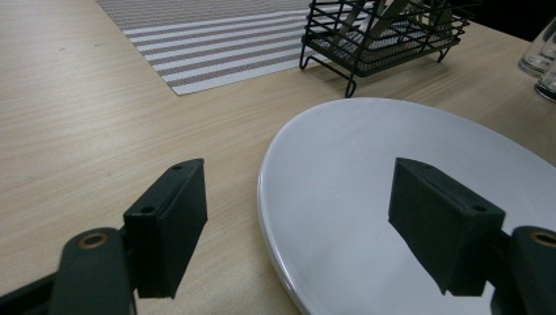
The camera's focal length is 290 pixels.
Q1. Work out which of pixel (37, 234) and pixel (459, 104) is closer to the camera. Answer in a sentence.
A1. The nearer one is pixel (37, 234).

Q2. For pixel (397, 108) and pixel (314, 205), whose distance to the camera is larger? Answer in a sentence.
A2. Pixel (397, 108) is further.

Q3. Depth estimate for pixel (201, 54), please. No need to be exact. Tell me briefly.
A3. Somewhere near 12 inches.

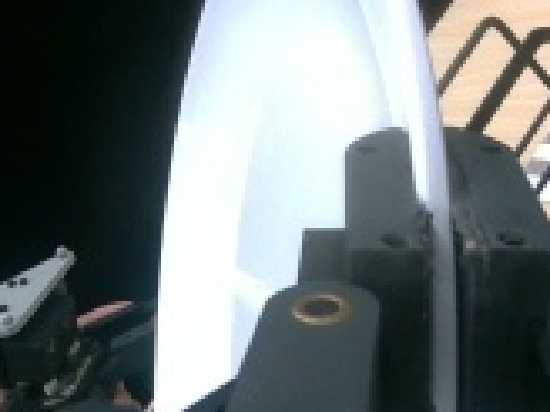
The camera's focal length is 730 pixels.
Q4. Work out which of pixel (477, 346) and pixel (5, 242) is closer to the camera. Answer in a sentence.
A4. The nearer one is pixel (477, 346).

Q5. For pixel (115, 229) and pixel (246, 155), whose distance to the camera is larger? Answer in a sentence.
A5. Pixel (115, 229) is further.

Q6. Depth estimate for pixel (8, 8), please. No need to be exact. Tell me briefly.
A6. Somewhere near 46 inches.

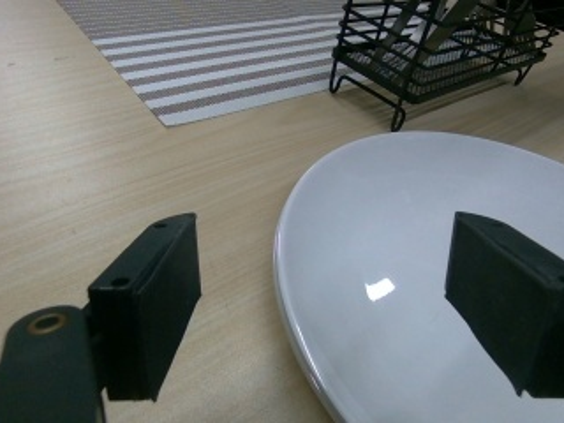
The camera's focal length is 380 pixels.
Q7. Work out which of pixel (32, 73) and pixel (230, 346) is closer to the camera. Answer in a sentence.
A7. The nearer one is pixel (230, 346).

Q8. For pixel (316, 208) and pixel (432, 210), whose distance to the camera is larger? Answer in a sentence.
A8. Pixel (432, 210) is further.

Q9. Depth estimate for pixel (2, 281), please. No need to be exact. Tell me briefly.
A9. Somewhere near 6 inches.

